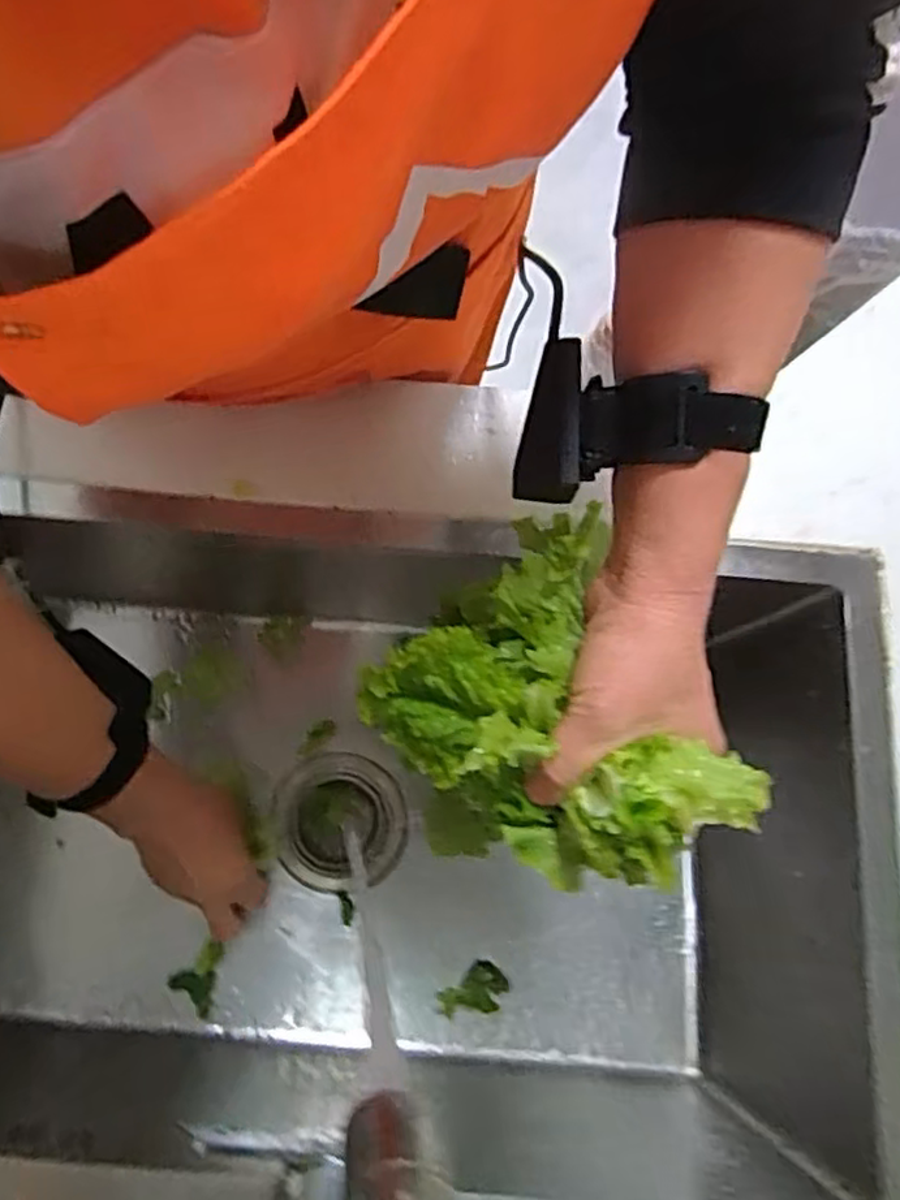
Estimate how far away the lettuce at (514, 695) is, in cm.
36.7
